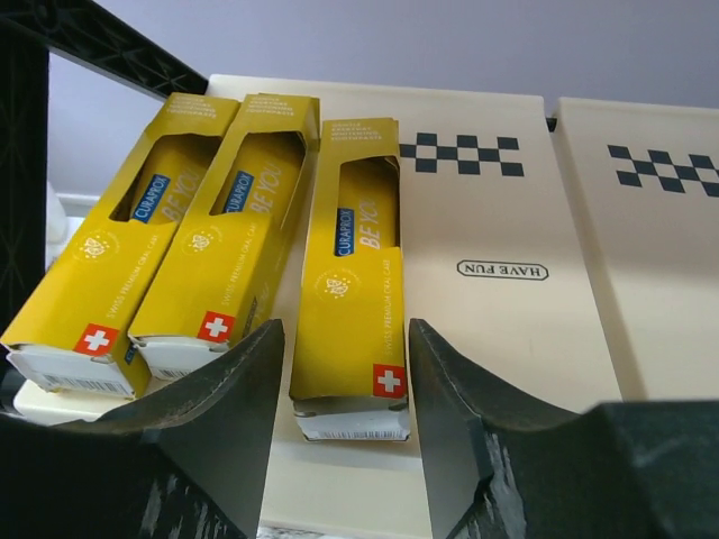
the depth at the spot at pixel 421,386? 119 millimeters
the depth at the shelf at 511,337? 183 millimeters
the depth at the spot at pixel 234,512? 93 millimeters
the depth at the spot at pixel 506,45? 368 millimeters
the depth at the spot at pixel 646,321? 189 millimeters
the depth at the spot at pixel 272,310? 183 millimeters
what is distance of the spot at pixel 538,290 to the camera 199 millimeters
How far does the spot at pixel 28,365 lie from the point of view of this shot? 144 millimeters
